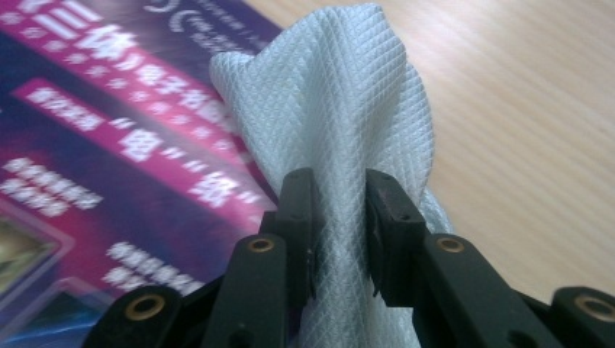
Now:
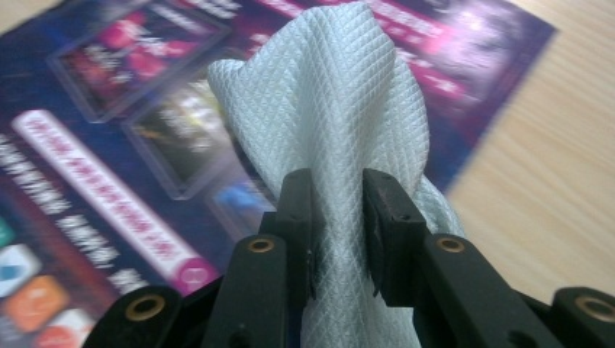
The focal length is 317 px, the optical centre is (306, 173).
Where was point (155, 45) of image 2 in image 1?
out of view
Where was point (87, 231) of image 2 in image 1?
out of view
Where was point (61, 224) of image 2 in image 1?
out of view
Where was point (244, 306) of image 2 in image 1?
on the gripper
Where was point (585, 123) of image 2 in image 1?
[496, 230]
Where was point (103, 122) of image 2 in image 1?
out of view
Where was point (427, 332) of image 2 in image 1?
on the gripper
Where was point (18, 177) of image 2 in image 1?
out of view
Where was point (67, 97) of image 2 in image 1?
out of view
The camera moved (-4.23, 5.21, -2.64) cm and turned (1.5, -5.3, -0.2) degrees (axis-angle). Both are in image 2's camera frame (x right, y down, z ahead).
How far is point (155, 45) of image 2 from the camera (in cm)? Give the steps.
Same point in image 1: out of view, so can't triangulate
Estimated depth ≈ 14.1 cm
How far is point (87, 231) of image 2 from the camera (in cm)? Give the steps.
Same point in image 1: out of view, so can't triangulate
Estimated depth ≈ 10.5 cm
